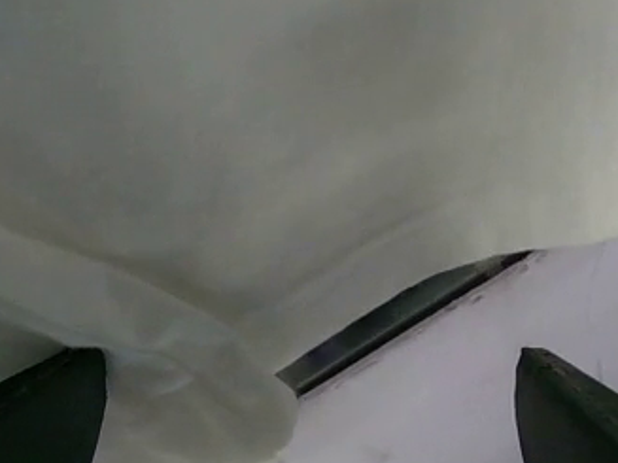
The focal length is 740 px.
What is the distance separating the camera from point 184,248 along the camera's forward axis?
0.455 ft

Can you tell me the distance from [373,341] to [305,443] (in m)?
0.048

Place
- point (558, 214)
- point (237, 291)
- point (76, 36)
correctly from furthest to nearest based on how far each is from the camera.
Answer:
point (558, 214)
point (237, 291)
point (76, 36)

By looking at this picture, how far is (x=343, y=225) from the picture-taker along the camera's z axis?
0.156 meters

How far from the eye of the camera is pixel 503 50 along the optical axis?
0.138 meters

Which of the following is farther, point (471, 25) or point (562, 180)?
point (562, 180)

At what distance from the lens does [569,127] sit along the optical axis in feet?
0.535

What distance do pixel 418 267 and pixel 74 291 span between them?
0.085m

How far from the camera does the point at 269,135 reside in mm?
127

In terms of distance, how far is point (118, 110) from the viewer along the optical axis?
0.110 meters

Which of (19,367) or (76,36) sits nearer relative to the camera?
(76,36)

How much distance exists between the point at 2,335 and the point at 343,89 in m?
0.074

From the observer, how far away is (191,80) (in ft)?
0.365

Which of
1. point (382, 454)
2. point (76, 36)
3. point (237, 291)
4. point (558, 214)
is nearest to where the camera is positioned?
point (76, 36)

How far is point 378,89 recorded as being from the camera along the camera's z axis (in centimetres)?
13.1

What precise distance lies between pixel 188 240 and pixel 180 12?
4.7 centimetres

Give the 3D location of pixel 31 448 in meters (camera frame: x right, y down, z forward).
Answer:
(-0.043, 0.034, 0.115)

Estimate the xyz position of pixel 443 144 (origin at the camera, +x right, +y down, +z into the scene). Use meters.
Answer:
(0.027, -0.017, 0.150)

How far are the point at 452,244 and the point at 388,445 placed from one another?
0.355ft

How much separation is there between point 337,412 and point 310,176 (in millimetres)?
100

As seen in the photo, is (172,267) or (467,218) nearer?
(172,267)

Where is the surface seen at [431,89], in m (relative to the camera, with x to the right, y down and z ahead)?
(0.023, -0.026, 0.137)

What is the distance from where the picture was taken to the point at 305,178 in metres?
0.140
